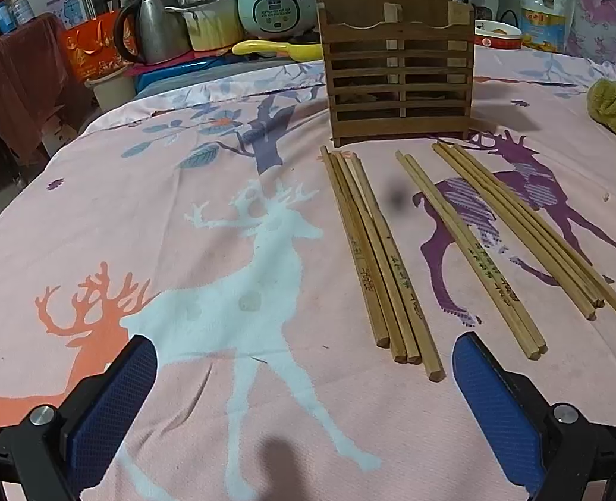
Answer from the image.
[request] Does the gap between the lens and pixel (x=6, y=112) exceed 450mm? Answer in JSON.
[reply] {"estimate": true}
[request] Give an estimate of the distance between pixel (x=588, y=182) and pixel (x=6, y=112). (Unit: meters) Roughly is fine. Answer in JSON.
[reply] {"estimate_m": 1.87}
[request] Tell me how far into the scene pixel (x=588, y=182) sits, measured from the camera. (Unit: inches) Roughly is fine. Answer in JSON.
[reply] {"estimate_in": 10}
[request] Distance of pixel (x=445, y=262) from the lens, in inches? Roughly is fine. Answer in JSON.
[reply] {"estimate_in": 8}
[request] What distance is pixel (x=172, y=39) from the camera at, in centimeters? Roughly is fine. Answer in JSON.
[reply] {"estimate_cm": 85}
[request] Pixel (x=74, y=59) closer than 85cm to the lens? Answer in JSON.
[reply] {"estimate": false}
